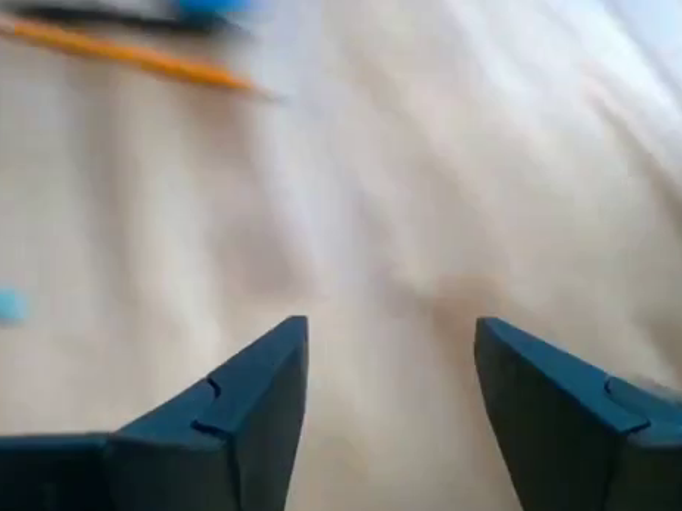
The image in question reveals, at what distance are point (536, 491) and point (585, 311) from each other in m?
0.158

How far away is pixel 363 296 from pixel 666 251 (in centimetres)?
14.9

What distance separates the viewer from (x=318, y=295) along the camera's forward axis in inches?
8.62

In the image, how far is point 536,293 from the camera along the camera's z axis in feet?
0.716

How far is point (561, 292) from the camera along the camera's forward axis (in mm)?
219

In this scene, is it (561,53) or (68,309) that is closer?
(68,309)

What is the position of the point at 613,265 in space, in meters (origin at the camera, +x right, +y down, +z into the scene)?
(0.130, 0.005, 0.223)

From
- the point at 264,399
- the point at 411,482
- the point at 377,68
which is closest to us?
the point at 264,399

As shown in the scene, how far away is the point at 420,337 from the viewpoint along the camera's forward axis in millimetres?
211

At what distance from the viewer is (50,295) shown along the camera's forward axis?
220 millimetres

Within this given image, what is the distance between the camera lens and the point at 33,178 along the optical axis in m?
0.243

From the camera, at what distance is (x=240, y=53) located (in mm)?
273

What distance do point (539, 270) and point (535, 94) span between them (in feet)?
0.344

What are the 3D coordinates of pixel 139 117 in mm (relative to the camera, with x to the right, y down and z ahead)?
(-108, -74, 257)

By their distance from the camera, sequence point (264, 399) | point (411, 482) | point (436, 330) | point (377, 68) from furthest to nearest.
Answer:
point (377, 68)
point (436, 330)
point (411, 482)
point (264, 399)

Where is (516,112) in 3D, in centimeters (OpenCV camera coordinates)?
(9.6, -7.8, 25.7)

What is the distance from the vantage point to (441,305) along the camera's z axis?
217mm

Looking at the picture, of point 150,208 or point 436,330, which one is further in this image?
point 150,208

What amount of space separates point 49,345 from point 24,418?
3.1 cm

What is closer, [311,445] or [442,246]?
[311,445]

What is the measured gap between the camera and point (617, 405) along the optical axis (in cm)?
6.4
